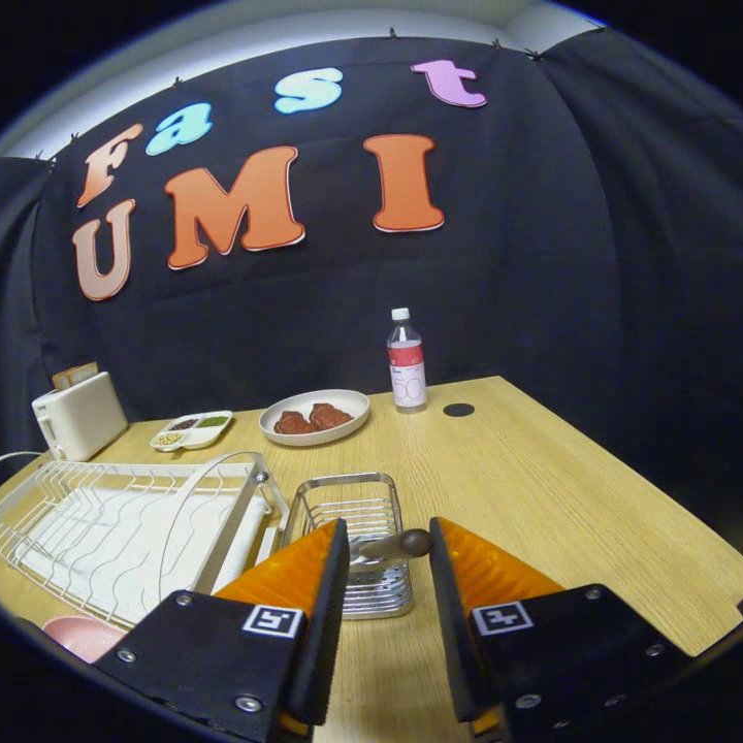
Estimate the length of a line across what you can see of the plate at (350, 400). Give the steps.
Physical size ≈ 19.1 cm
Opposite edges: (261, 429), (369, 405)
Apparent size = √((369 − 261)² + (429 − 405)²) = 111 px
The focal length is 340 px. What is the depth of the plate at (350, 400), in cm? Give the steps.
Distance from the camera = focal length × physical size / apparent size = 340 × 19.1 / 111 = 58.5 cm
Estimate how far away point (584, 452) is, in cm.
36.3
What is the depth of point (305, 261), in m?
0.670
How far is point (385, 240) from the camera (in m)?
0.662
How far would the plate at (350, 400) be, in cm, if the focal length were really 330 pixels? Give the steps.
Distance from the camera = focal length × physical size / apparent size = 330 × 19.1 / 111 = 56.8 cm
